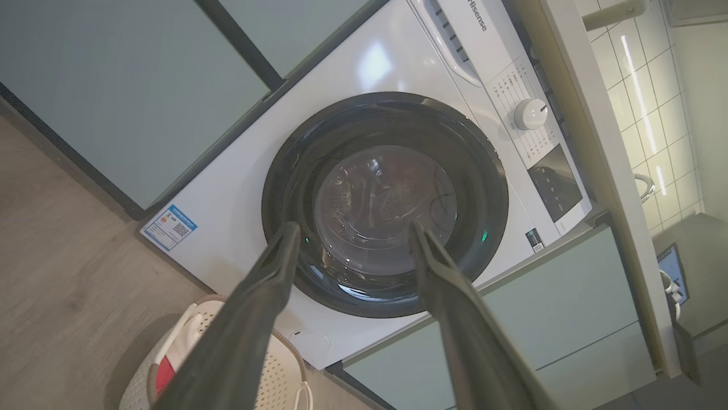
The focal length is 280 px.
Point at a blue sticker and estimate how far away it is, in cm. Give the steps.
Location: (173, 225)
Endpoints: (159, 217), (181, 240)
Apparent size = sqrt((181 - 159)^2 + (240 - 217)^2) = 32 px
True size: about 6.7 cm
Depth = focal length * true size / apparent size = 280 * 6.7 / 32 = 58.6 cm
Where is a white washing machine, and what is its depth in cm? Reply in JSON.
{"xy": [390, 146], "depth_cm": 53.9}
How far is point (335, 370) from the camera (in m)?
0.830
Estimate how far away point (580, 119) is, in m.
0.500
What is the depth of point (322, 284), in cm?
61.6
